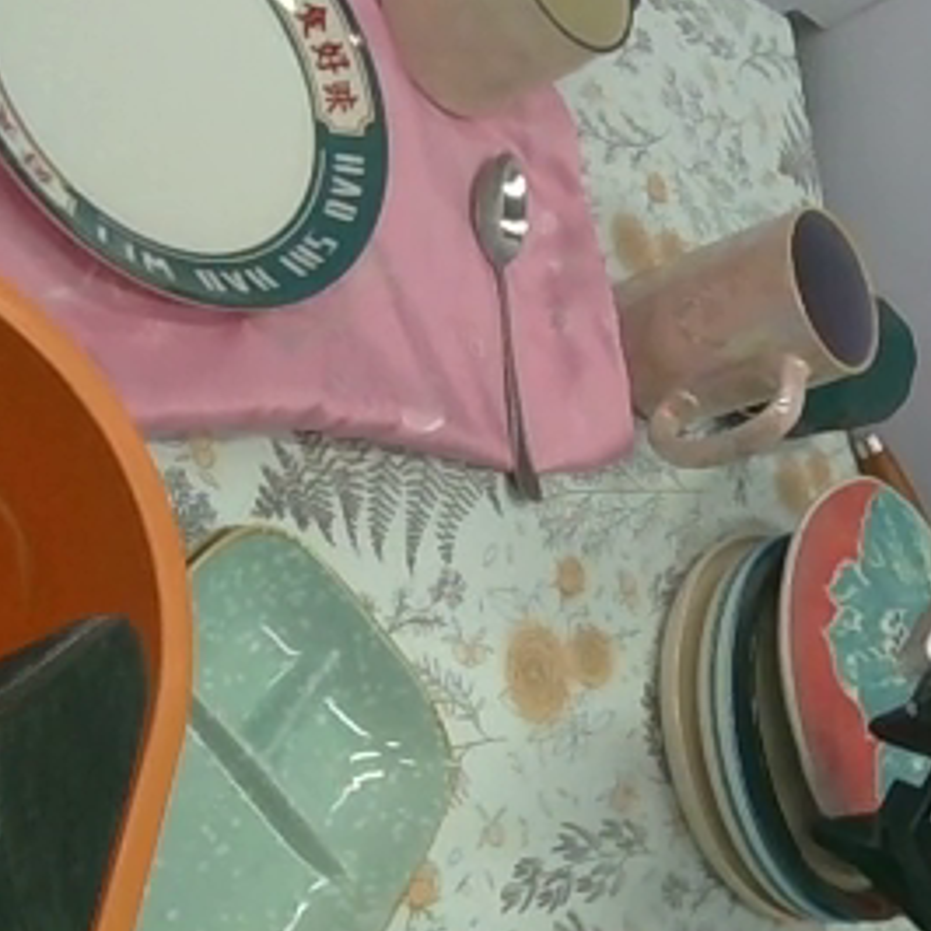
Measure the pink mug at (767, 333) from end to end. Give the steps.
Actual size ≈ 13.5 cm
Opposite edges: (630, 389), (874, 291)
Size in the image = √((874 − 630)² + (389 − 291)²) = 263 px
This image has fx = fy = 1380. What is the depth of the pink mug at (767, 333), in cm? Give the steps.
Depth = focal length × actual size ÷ size in the image = 1380 × 13.5 ÷ 263 = 70.8 cm
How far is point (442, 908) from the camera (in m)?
0.541
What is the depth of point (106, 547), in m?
0.282
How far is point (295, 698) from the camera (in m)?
0.477
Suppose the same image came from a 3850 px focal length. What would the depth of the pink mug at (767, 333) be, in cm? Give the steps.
Depth = focal length × actual size ÷ size in the image = 3850 × 13.5 ÷ 263 = 197.6 cm
